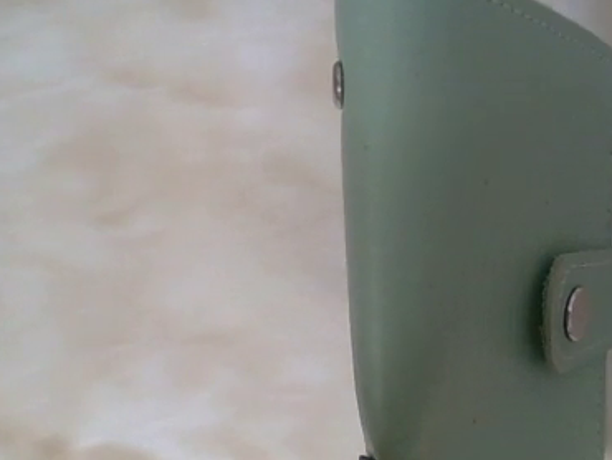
- pixel (x=222, y=197) depth estimate (cm): 19.3
- farther from viewpoint the shut wallet @ (x=477, y=239) vs pixel (x=325, y=111): pixel (x=325, y=111)
- point-to-point distance pixel (x=377, y=255)–the shut wallet @ (x=477, y=239) (cm): 2.0
